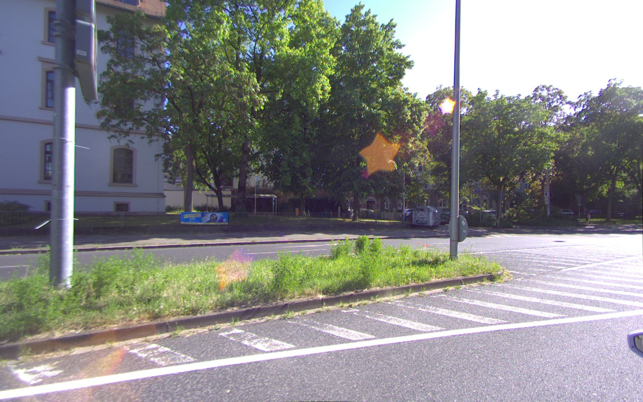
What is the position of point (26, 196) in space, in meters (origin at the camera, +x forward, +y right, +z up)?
(19.17, -17.27, 0.36)

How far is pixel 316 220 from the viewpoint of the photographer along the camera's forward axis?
22376 millimetres

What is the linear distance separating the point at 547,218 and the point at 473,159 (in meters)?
12.4

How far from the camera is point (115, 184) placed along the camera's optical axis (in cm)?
2131

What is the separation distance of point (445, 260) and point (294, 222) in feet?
46.4

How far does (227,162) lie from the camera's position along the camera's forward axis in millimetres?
23247

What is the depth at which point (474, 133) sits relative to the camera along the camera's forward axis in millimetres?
28738

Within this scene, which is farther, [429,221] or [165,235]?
[429,221]

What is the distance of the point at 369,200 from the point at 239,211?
172ft

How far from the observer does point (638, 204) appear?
51488 mm

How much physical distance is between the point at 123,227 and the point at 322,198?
26.8m

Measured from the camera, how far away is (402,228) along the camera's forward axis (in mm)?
21892

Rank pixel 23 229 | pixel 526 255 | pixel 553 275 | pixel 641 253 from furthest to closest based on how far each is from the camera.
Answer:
pixel 23 229, pixel 641 253, pixel 526 255, pixel 553 275

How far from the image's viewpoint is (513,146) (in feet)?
86.6

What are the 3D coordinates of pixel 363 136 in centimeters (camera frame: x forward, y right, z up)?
(2558, 306, 495)

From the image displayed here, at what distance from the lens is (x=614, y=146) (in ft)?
108

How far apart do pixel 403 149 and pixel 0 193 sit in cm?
2513

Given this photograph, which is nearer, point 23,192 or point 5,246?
point 5,246

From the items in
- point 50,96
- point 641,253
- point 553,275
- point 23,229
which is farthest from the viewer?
point 23,229

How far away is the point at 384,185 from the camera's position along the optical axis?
23.9 meters

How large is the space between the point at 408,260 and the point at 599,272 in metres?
4.59

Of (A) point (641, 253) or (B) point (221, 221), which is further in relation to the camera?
(B) point (221, 221)

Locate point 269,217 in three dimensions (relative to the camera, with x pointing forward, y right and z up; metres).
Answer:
(22.67, -3.73, -0.93)
